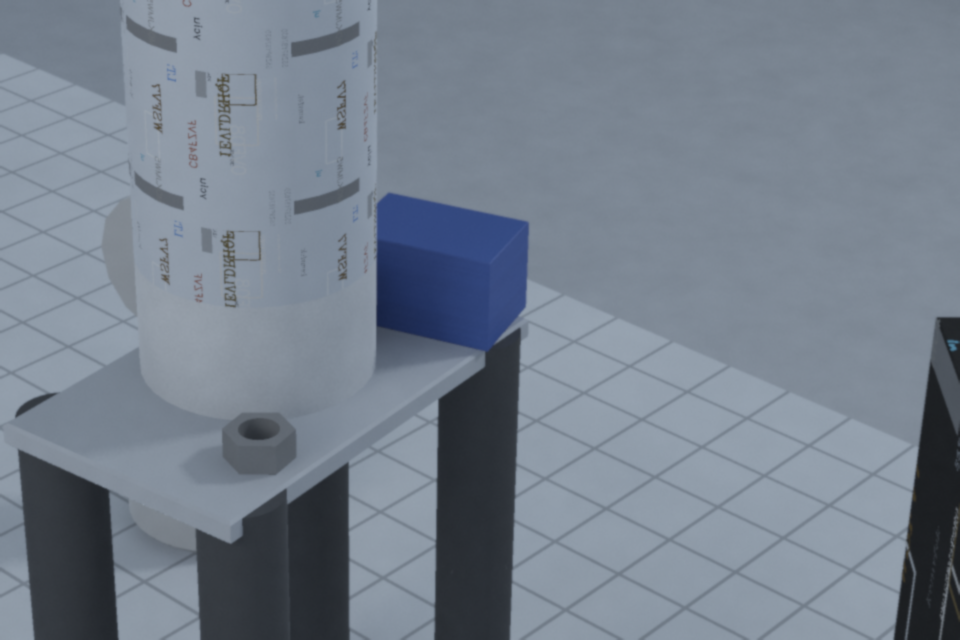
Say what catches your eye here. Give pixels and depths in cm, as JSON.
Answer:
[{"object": "nut", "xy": [259, 443], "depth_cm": 69.5}]

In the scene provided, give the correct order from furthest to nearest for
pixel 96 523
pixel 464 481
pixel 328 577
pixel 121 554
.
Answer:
pixel 121 554 → pixel 328 577 → pixel 464 481 → pixel 96 523

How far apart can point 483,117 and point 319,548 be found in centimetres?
241.3

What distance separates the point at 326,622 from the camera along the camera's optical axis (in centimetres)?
87.6

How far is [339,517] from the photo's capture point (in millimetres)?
858

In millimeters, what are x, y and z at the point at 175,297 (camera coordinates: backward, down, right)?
(-712, -7, -92)

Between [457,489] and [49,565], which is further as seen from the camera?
[457,489]

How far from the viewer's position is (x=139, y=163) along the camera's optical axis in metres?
0.703

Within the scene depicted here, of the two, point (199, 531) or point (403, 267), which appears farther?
point (403, 267)

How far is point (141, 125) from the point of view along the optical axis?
2.277ft

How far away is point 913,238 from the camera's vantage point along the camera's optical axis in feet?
9.675

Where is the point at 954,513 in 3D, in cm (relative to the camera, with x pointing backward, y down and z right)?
(-77.6, 6.4, 15.7)

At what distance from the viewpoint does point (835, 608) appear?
0.955 m

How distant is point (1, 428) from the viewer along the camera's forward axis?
106.2cm

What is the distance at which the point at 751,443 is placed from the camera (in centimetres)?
106.5

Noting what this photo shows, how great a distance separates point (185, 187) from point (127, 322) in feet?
1.537

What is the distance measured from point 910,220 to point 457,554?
226.2cm

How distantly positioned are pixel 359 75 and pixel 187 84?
5.2cm
